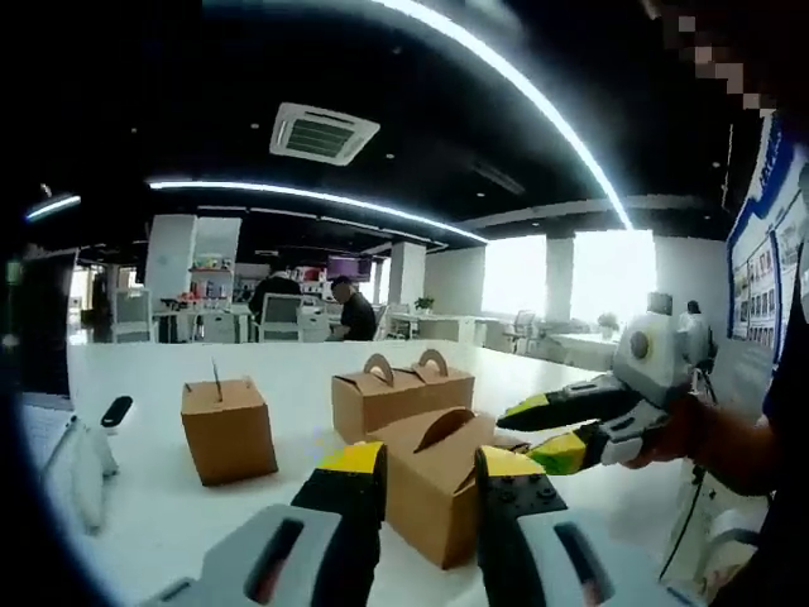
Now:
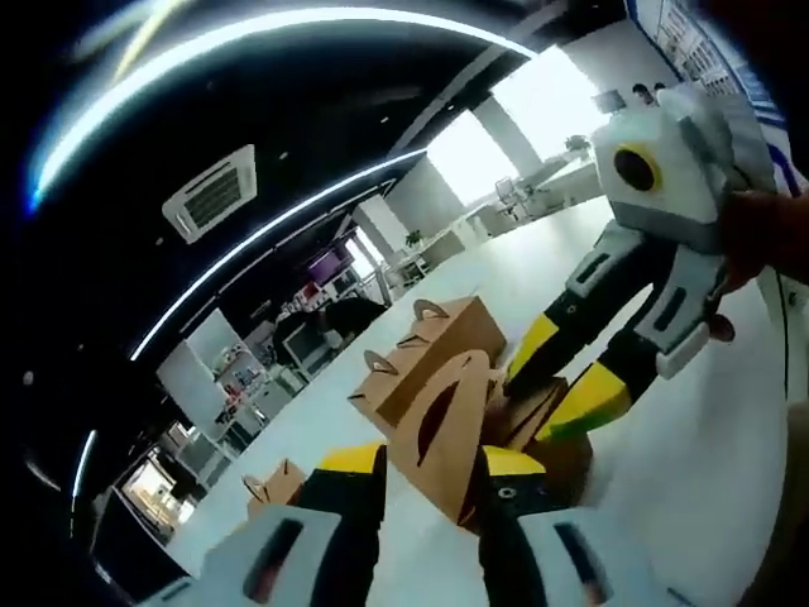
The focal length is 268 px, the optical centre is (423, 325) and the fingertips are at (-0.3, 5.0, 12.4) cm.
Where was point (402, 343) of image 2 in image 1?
[400, 370]
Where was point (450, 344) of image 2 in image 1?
[442, 394]
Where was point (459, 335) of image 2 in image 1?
[452, 393]
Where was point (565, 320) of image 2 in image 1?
[555, 402]
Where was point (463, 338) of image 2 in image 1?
[453, 396]
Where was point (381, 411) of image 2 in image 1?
[366, 402]
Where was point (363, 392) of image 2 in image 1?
[354, 380]
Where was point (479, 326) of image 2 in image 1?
[464, 398]
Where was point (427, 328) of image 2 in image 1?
[426, 373]
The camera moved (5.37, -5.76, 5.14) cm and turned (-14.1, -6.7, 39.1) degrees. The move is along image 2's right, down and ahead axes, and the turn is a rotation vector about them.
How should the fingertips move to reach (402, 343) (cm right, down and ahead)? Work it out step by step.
In image 1: (400, 370)
Lens distortion: small
Without the rotation = (400, 370) rotated by (14.1, 6.7, -39.1) degrees = (441, 303)
Parallax in y = 303 − 343 = -40 px
Pixels from centre = 303 − 325 = -22 px
Depth = (focal length × move down − pixels from centre × move ahead) ÷ parallax = (268 × (-5.76) − (-22) × 5.14) ÷ (-40) = (-1543.68 − (-113.08)) ÷ (-40) = -1430.6 ÷ (-40) = 35.8 cm
Right of the camera = (x − centre x) × depth ÷ focal length = (402 − 423) × 35.8 ÷ 268 = -2.8 cm
Down from the camera = (y − centre y) × depth ÷ focal length = (343 − 325) × 35.8 ÷ 268 = 2.4 cm
From the fingertips = (right, down, depth) − fingertips = (-2.8, 2.4, 35.8) − (-0.3, 5.0, 12.4) = (-2.5, -2.6, 23.4) cm
Between the fingers? no
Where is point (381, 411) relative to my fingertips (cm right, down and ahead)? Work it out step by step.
In image 1: (366, 402)
Lens distortion: small
Without the rotation = (366, 402) rotated by (14.1, 6.7, -39.1) degrees = (434, 346)
Parallax in y = 346 − 411 = -65 px
Pixels from centre = 346 − 325 = 21 px
Depth = (focal length × move down − pixels from centre × move ahead) ÷ parallax = (268 × (-5.76) − 21 × 5.14) ÷ (-65) = (-1543.68 − 107.94) ÷ (-65) = -1651.62 ÷ (-65) = 25.4 cm
Right of the camera ≈ -4.2 cm
Down from the camera ≈ 8.6 cm
From the fingertips = (right, down, depth) − fingertips = (-4.2, 8.6, 25.4) − (-0.3, 5.0, 12.4) = (-3.9, 3.6, 13.0) cm
Between the fingers? no
